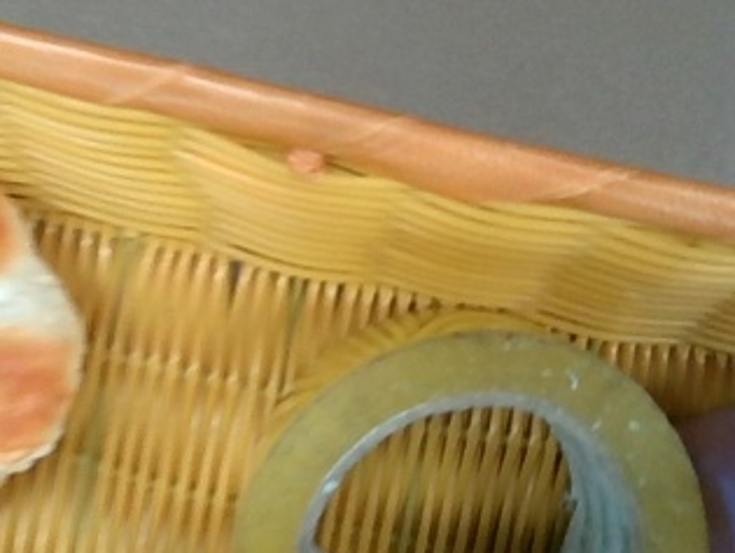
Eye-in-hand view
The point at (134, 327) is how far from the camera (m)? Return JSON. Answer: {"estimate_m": 0.250}
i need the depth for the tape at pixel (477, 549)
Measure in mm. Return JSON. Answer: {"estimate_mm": 259}
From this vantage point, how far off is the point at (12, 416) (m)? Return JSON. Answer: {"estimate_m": 0.205}
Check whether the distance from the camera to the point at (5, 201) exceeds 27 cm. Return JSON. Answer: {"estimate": false}
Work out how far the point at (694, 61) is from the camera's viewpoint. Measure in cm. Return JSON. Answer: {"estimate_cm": 26.0}
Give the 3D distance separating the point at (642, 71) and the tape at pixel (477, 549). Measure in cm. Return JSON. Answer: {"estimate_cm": 14.3}
